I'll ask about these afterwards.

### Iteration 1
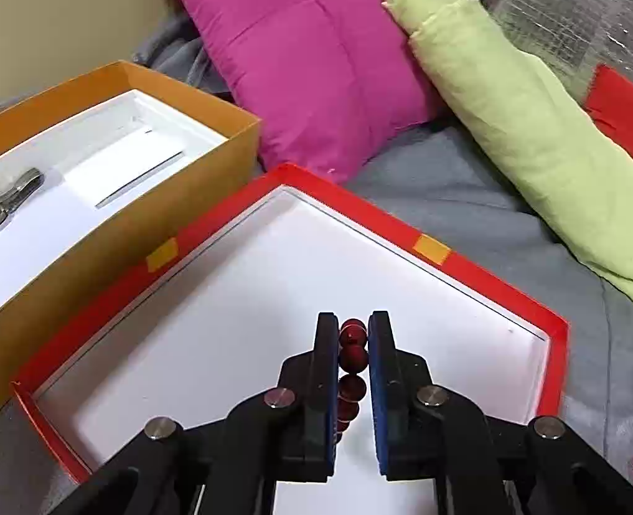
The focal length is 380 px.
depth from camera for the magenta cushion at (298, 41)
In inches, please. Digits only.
12.5


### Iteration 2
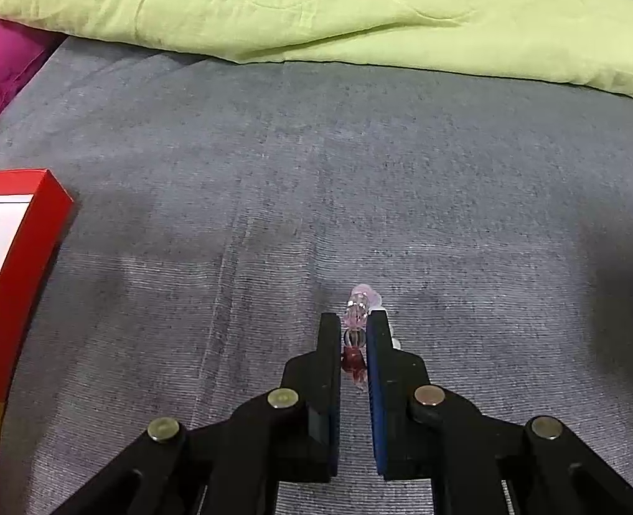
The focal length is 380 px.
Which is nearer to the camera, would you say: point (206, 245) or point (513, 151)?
point (206, 245)

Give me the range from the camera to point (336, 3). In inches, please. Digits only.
10.7

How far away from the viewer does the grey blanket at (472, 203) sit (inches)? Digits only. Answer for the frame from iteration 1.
14.8

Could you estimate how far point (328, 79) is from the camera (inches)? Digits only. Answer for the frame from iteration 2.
11.1


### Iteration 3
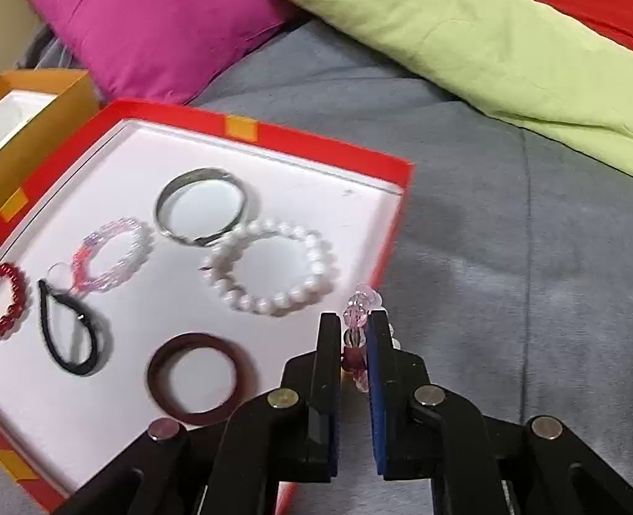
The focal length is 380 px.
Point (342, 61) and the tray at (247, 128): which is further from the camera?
point (342, 61)

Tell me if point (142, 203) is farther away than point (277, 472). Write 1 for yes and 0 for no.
1

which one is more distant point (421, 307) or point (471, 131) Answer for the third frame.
point (471, 131)

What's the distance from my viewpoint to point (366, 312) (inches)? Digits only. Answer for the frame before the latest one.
5.2

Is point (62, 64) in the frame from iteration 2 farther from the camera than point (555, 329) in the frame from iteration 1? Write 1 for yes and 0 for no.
1

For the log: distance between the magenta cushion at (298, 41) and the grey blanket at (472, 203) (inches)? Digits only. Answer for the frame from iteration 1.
9.5

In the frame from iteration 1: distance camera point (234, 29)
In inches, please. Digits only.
12.2

